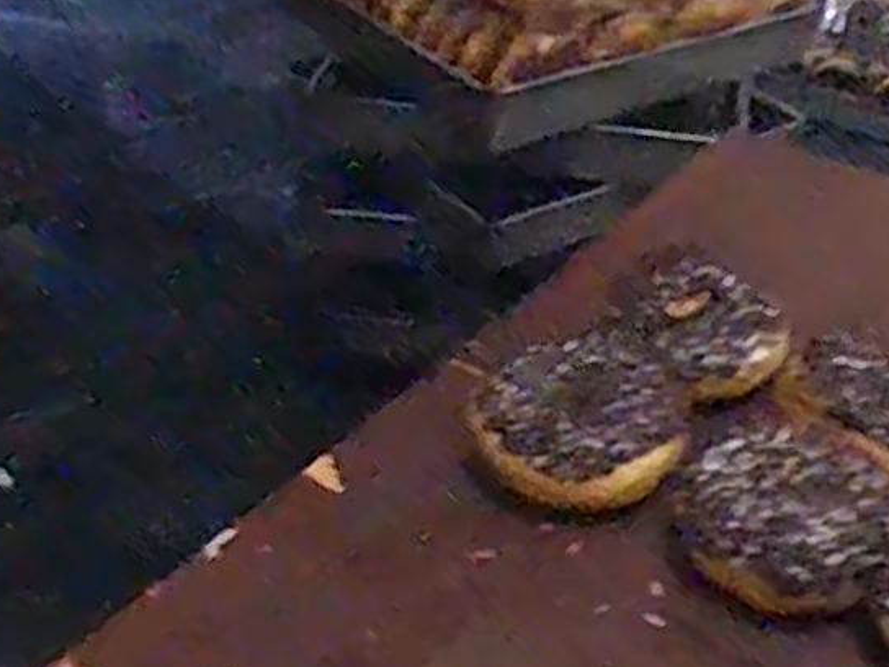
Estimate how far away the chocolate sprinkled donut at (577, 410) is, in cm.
52.8
